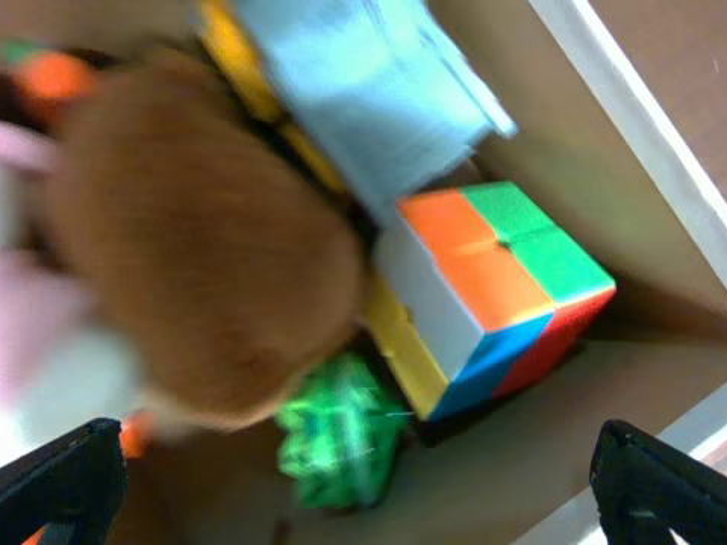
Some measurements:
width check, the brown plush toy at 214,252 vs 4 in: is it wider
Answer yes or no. no
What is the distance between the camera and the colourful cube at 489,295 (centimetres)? About 13.1 cm from the camera.
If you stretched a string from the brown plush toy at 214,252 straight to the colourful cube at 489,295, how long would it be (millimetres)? Roughly 71 mm in a straight line.
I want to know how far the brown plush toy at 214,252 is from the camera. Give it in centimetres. 11.3 cm.
